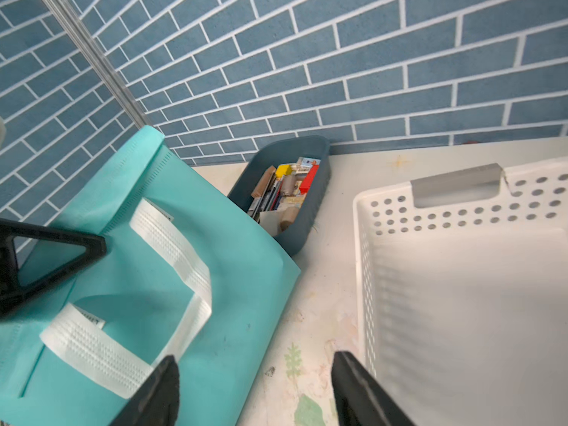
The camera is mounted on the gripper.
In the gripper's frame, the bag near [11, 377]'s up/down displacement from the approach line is 8.7 cm down.
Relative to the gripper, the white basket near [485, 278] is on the right.
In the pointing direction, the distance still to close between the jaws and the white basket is 16.2 cm.
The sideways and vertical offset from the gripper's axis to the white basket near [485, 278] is 25.5 cm to the right and 9.1 cm down.
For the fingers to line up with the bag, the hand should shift 17.1 cm to the left.
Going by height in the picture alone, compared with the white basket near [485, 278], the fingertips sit lower.
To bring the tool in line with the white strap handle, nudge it left.
